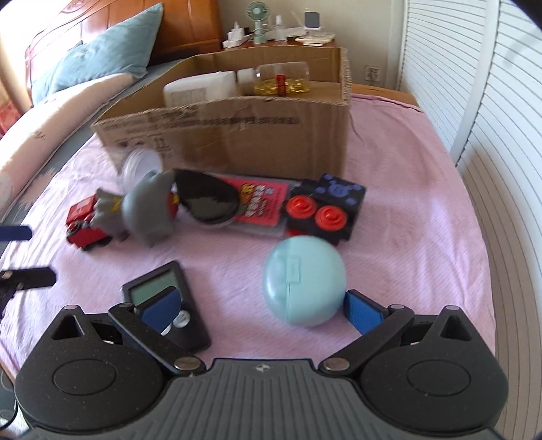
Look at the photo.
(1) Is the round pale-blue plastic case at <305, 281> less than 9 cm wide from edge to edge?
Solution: yes
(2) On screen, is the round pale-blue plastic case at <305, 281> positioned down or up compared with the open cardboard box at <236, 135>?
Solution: down
